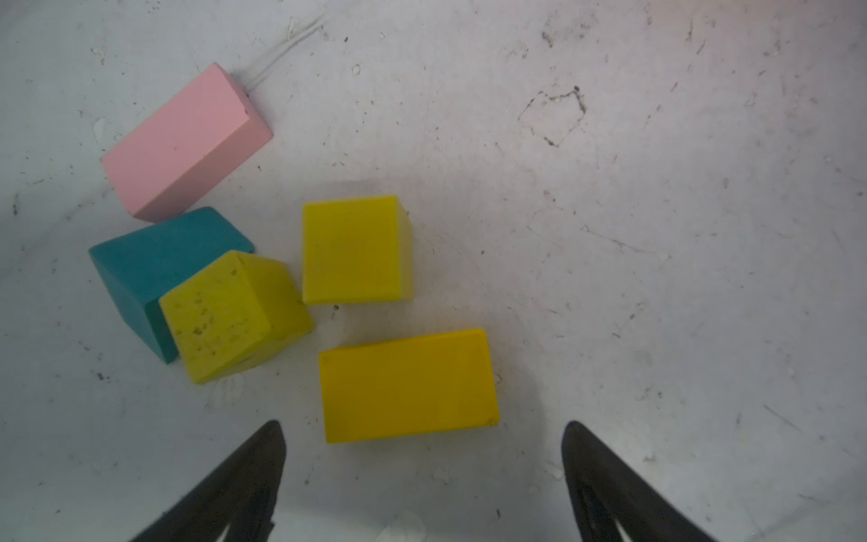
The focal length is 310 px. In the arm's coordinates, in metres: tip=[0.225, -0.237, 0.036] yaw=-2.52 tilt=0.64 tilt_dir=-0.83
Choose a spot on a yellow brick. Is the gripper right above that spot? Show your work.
Yellow brick: at (407, 386)
Where the gripper would land: (424, 439)
Error right in the picture: about -0.005 m
Error up in the picture: about 0.015 m
Picture right, in the arm's axes = (cos(yaw), sin(yaw)) = (cos(-2.52), sin(-2.52)) = (-0.813, -0.582)
Picture up, in the arm's axes = (-sin(yaw), cos(yaw)) = (0.582, -0.813)
Move = error right * picture right + error up * picture up = -0.005 * (-0.813, -0.582) + 0.015 * (0.582, -0.813) = (0.013, -0.009) m
New position = tip + move = (0.225, -0.237) + (0.013, -0.009) = (0.238, -0.246) m
Length of the move = sqrt(0.013^2 + (-0.009)^2) = 0.016 m
Lined up (within 0.02 m)? 0.016 < 0.02, so yes
